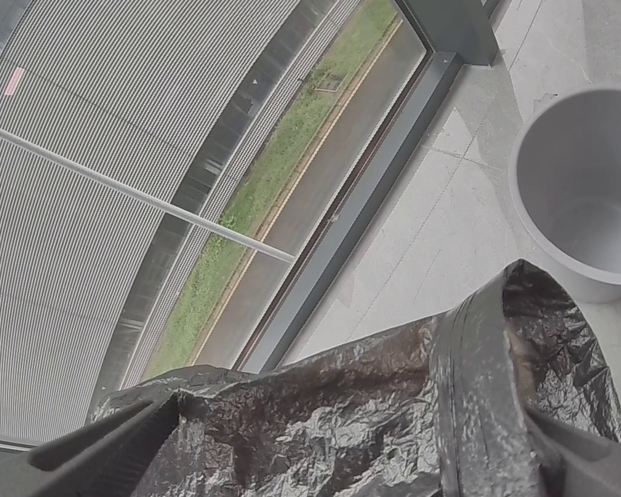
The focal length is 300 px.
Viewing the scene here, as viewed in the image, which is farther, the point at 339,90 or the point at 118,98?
the point at 339,90

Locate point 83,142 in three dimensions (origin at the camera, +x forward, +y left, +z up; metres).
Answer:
(0.381, 0.354, 0.164)

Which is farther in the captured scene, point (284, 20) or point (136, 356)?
point (136, 356)

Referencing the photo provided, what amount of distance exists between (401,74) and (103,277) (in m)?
0.79

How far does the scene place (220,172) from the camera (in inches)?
20.94

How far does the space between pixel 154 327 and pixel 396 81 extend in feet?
2.62

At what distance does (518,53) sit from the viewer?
0.53 metres

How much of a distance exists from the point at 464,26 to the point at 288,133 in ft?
1.51

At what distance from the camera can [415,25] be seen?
58.7cm

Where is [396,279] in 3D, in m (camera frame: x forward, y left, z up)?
(0.589, -0.175, -0.063)

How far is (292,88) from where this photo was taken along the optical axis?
53.2cm

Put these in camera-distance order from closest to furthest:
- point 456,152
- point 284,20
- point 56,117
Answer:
point 56,117 < point 284,20 < point 456,152

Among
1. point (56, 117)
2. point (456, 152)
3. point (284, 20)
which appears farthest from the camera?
point (456, 152)

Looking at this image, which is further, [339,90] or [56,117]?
[339,90]

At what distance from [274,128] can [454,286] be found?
45.1 centimetres

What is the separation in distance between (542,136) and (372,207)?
1.330 feet

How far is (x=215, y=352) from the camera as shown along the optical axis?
27.85 inches

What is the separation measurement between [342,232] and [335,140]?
206mm

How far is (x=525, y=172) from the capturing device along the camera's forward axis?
0.924ft

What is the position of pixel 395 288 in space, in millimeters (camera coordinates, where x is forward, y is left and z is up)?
(585, -171, -80)

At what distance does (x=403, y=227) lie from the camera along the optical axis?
2.019 feet

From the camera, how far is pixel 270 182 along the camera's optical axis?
599mm

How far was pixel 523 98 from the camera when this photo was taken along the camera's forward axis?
50.4 centimetres
